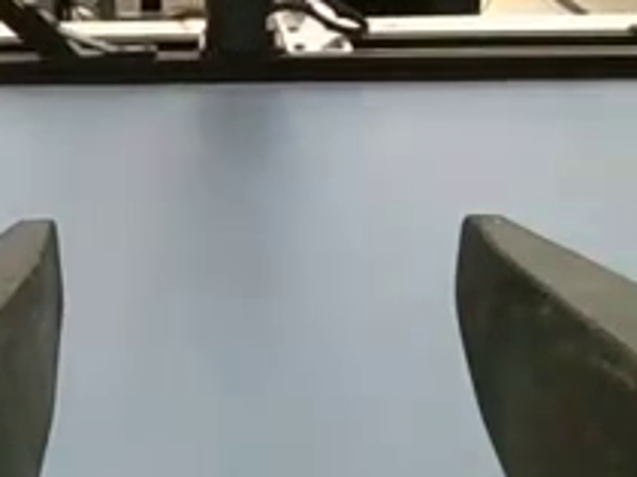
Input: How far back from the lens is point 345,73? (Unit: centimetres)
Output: 75 cm
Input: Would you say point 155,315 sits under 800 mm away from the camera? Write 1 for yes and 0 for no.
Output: 1
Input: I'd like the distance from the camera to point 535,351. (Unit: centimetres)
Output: 9 cm
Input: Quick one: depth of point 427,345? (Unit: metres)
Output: 0.44 m
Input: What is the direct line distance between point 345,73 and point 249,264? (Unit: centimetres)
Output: 29 cm
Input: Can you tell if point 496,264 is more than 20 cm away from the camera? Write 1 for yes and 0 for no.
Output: 0
